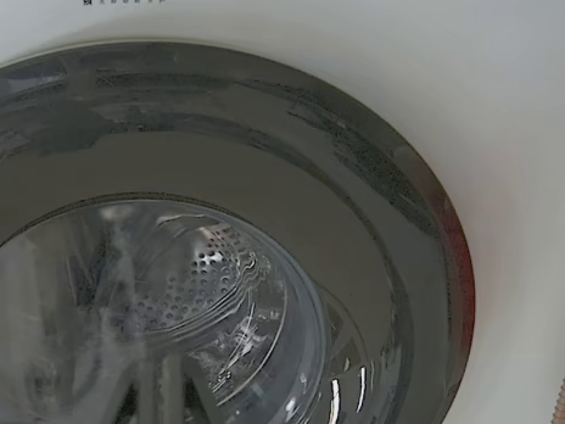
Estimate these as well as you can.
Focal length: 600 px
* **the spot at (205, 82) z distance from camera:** 33.3 cm
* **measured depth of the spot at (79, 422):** 49.2 cm
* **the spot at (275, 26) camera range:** 37.4 cm
